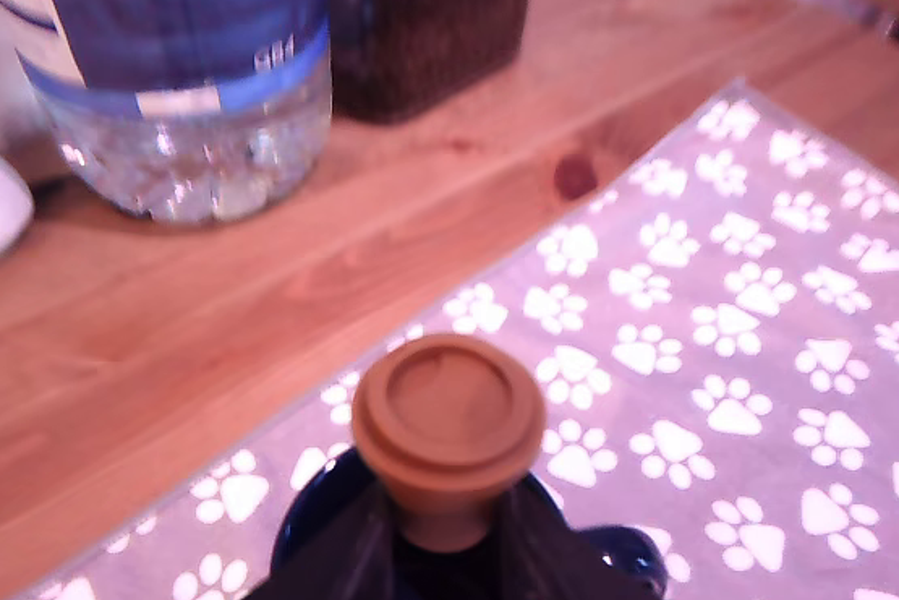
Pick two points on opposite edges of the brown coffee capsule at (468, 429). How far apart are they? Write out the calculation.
Actual size ≈ 2.7 cm
Edge pixels: (377, 476), (540, 392)
Apparent size = √((540 - 377)² + (476 - 392)²) = 183 px
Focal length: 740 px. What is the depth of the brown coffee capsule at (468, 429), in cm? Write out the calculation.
Distance from the camera = focal length · actual size / apparent size = 740 · 2.7 / 183 = 10.9 cm
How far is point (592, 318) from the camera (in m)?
0.371
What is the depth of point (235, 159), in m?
0.382
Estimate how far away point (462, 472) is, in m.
0.100
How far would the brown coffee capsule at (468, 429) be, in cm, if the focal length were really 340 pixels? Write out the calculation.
Distance from the camera = focal length · actual size / apparent size = 340 · 2.7 / 183 = 5.0 cm
